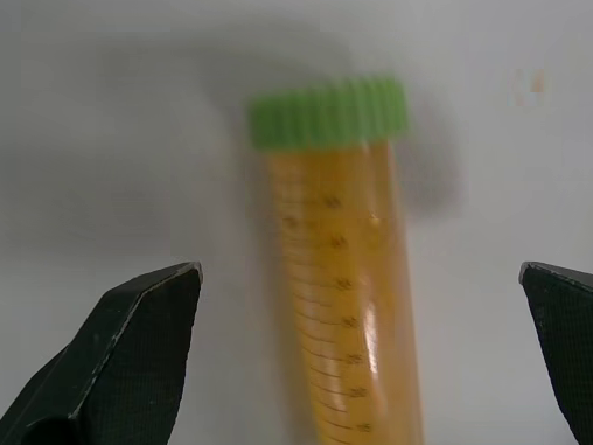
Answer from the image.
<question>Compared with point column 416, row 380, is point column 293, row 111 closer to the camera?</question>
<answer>yes</answer>
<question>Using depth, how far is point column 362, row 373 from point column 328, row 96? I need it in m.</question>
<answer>0.065 m</answer>
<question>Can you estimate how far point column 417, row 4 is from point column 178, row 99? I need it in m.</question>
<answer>0.059 m</answer>
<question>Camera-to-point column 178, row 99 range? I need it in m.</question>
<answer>0.109 m</answer>
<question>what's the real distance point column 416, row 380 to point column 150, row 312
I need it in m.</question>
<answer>0.079 m</answer>
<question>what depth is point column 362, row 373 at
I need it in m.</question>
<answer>0.109 m</answer>
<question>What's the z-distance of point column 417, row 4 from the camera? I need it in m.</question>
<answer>0.106 m</answer>
